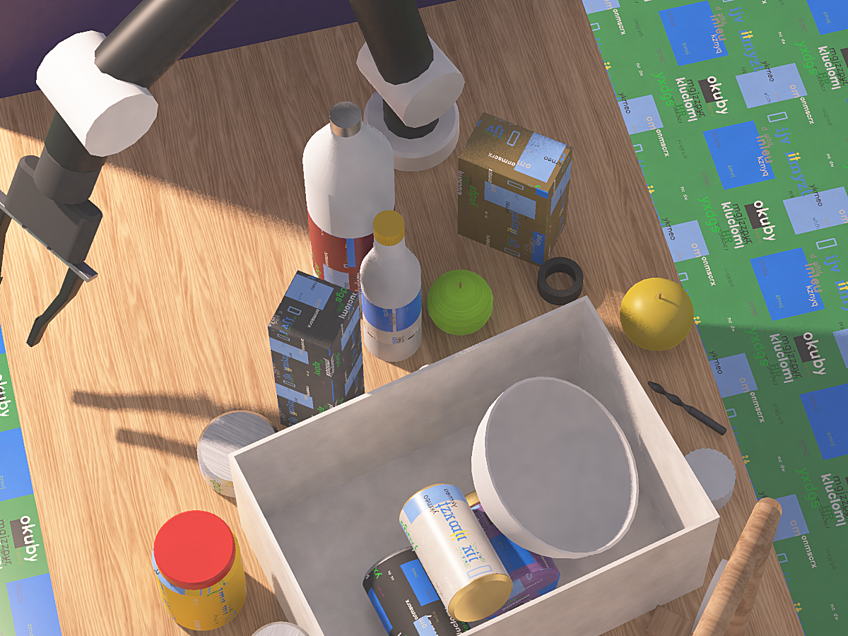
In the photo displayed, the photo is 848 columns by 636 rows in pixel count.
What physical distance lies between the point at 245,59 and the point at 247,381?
39.9 cm

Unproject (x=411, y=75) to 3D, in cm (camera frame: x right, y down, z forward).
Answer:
(-1.3, -24.8, 248.7)

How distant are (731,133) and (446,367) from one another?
55.83 inches

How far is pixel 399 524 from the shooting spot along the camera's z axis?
7.955 ft

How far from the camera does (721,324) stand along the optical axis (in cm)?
348.9

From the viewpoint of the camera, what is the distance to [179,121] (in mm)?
2654

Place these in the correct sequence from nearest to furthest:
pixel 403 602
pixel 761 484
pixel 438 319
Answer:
pixel 403 602
pixel 438 319
pixel 761 484

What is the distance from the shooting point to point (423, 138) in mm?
2600

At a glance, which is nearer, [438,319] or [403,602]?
[403,602]

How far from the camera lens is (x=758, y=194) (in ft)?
11.782

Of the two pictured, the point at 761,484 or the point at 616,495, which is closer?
the point at 616,495

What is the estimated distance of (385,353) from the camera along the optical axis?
2499mm

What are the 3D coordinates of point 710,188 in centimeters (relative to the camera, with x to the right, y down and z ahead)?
(42.3, -19.1, 359.7)

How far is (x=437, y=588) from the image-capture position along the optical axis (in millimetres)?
2262

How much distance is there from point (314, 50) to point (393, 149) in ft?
0.588

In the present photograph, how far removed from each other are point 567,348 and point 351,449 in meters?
0.239

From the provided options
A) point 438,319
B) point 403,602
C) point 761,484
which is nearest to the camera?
point 403,602

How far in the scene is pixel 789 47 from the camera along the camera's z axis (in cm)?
371.4

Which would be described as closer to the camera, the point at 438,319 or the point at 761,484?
the point at 438,319

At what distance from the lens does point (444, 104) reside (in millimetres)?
2546

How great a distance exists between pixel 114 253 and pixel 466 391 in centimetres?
43.2

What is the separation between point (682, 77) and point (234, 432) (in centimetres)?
146.0

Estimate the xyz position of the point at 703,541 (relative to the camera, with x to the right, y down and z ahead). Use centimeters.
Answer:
(26.2, 20.9, 228.3)
